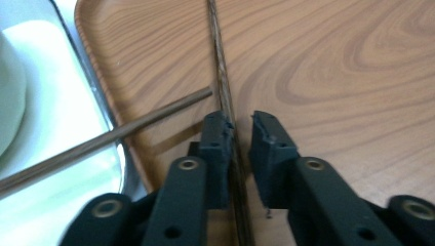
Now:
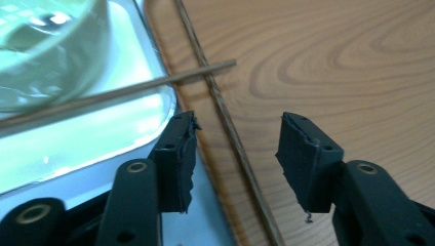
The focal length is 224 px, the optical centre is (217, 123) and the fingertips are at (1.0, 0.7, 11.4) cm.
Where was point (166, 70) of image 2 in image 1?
[113, 116]
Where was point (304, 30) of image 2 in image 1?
[307, 19]
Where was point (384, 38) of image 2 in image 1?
[421, 13]
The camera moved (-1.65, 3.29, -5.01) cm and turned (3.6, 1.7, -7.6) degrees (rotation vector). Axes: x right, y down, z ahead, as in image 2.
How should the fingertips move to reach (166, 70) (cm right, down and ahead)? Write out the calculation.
Same point in image 1: (113, 116)
Lens distortion: small
Without the rotation = (113, 116) rotated by (-3.6, -1.7, 7.6) degrees = (106, 116)
Shift in x = 106 - 166 = -60 px
Pixels from centre = 106 - 217 = -111 px
Depth = (focal length * move right - pixels from centre * move ahead) / shift = (224 * (-1.65) - (-111) * (-5.01)) / (-60) = (-369.6 - 556.11) / (-60) = -925.71 / (-60) = 15.4 cm
Right of the camera = (x - centre x) * depth / focal length = (166 - 217) * 15.4 / 224 = -3.5 cm
Down from the camera = (y - centre y) * depth / focal length = (70 - 123) * 15.4 / 224 = -3.6 cm
Offset = (right, down, depth) - fingertips = (-3.5, -3.6, 15.4) - (1.0, 0.7, 11.4) = (-4.5, -4.3, 4.0) cm
Would the fingertips close on that exact spot? no
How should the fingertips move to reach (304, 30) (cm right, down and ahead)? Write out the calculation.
Same point in image 1: (307, 19)
Lens distortion: small
Without the rotation = (307, 19) rotated by (-3.6, -1.7, 7.6) degrees = (309, 48)
Shift in y = 48 - 30 = 18 px
Pixels from centre = 48 - 123 = -75 px
Depth = (focal length * move down - pixels from centre * move ahead) / shift = (224 * 3.29 - (-75) * (-5.01)) / 18 = (736.96 - 375.75) / 18 = 361.21 / 18 = 20.1 cm
Right of the camera ≈ 7.9 cm
Down from the camera ≈ -8.5 cm
Offset = (right, down, depth) - fingertips = (7.9, -8.5, 20.1) - (1.0, 0.7, 11.4) = (6.9, -9.2, 8.7) cm
Would the fingertips close on that exact spot? no
